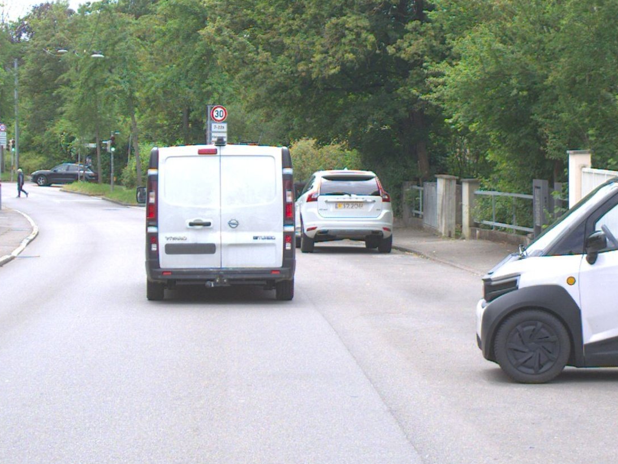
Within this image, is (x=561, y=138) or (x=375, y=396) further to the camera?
(x=561, y=138)

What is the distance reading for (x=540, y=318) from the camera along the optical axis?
47.1ft

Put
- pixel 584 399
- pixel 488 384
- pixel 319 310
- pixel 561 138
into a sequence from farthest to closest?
1. pixel 561 138
2. pixel 319 310
3. pixel 488 384
4. pixel 584 399

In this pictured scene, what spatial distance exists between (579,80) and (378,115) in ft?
57.4

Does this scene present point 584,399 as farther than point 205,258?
No

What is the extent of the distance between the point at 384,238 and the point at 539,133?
14.4 ft

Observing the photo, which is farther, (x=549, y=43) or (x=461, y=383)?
(x=549, y=43)

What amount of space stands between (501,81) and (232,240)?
44.9 ft

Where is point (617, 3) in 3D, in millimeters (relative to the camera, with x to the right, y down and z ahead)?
(5427, -3980, 34252)

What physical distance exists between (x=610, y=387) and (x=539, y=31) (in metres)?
22.5

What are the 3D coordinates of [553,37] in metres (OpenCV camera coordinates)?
(4.38, -3.46, 34.86)

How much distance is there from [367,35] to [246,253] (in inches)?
1019

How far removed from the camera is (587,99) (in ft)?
113

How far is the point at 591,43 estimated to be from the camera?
35.2 m

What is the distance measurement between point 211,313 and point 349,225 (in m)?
16.9

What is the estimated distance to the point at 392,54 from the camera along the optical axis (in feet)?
169

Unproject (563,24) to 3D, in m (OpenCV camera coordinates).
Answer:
(4.90, -3.96, 37.49)

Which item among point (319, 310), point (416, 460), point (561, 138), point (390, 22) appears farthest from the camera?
point (390, 22)

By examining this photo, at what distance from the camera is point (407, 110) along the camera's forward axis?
50562 millimetres

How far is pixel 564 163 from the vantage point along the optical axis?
3755cm

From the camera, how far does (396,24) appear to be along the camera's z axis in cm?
4983

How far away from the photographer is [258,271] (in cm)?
2286

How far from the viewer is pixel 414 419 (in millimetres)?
12608
